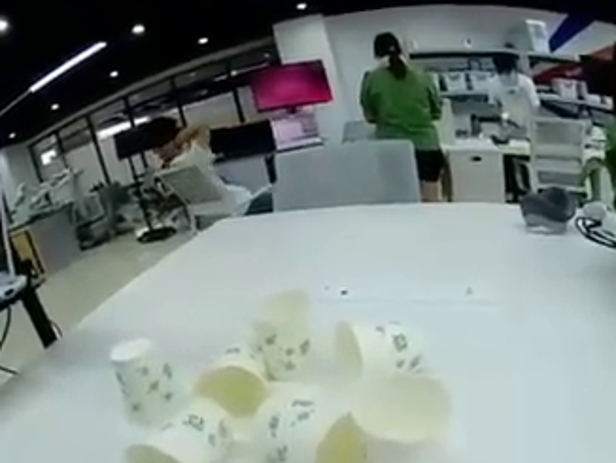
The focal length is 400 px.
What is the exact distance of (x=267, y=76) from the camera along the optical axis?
2.740 meters

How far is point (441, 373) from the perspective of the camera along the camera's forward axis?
40.5 cm

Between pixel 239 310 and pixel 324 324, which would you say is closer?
pixel 324 324

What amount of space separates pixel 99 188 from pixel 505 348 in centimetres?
546.3

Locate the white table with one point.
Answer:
(592, 424)

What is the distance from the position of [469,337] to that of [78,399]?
1.708ft

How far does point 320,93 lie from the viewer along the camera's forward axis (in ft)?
9.278

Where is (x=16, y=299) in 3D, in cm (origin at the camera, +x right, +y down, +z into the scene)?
(-43.1, 8.0, 47.4)

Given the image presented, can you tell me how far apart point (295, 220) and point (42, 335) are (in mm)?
740

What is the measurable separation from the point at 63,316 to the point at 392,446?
3176 millimetres

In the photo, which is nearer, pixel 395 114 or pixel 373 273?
pixel 373 273

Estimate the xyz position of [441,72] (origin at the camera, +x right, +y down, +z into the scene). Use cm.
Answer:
(149.7, -178.4, 396.8)

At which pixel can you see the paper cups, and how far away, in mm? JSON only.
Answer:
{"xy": [280, 414], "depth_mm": 292}

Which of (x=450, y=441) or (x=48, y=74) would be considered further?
(x=48, y=74)

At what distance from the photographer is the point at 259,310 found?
0.432 m

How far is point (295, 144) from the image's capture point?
2.922 meters

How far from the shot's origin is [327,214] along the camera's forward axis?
116.5 centimetres

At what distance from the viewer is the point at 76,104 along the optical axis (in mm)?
4837

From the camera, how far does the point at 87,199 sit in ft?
15.768
